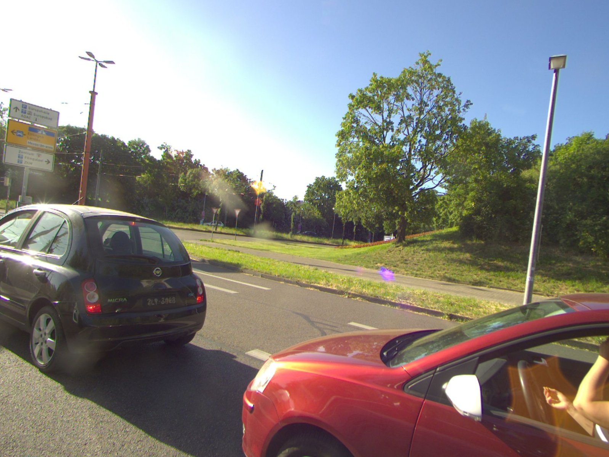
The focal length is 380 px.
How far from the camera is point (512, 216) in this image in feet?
64.9

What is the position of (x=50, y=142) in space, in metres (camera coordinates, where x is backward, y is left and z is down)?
(-20.95, 14.05, -4.58)

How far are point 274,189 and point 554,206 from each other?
4771 centimetres

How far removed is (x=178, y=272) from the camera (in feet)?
13.6

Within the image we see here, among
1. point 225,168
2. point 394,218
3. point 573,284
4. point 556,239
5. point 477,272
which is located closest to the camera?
point 573,284

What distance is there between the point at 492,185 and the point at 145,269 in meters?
20.2

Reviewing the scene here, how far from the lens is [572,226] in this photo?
18026 mm

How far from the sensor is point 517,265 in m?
17.2

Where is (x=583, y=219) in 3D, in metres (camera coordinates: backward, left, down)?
(-18.06, -13.47, -0.40)

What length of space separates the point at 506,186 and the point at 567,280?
5.89 metres

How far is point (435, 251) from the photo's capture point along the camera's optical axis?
69.5 feet

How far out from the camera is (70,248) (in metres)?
3.58

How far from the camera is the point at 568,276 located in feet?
51.4

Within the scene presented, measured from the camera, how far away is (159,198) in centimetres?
7374

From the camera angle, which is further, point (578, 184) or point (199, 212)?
point (199, 212)

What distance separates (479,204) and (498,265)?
18.3 feet

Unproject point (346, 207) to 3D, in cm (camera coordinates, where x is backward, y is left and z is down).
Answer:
(-2688, -297, -145)

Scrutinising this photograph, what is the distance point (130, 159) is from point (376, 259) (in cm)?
5786

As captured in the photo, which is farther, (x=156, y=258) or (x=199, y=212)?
(x=199, y=212)

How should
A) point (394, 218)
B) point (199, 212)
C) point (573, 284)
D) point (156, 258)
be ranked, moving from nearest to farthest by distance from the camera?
1. point (156, 258)
2. point (573, 284)
3. point (394, 218)
4. point (199, 212)

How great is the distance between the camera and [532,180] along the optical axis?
19694 millimetres

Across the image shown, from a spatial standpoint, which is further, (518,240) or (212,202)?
(212,202)

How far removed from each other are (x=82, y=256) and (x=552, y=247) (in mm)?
20598
